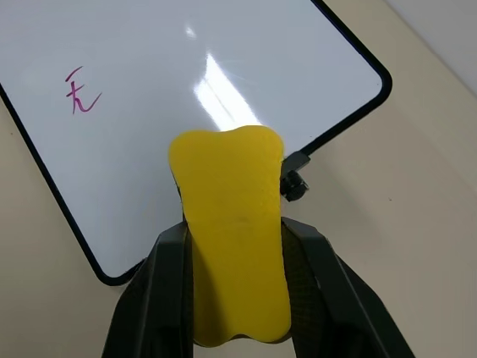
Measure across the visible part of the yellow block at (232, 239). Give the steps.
Real size ≈ 5.7 cm
Edge pixels: (224, 131), (239, 335)
Apparent size = √((239 − 224)² + (335 − 131)²) = 205 px
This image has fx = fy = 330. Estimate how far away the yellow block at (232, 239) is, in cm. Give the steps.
Distance = focal length × real size / apparent size = 330 × 5.7 / 205 = 9.2 cm
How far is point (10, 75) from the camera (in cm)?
23.3
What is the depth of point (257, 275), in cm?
8.9
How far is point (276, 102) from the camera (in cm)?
19.4
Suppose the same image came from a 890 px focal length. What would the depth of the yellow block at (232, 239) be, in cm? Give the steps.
Distance = focal length × real size / apparent size = 890 × 5.7 / 205 = 24.7 cm
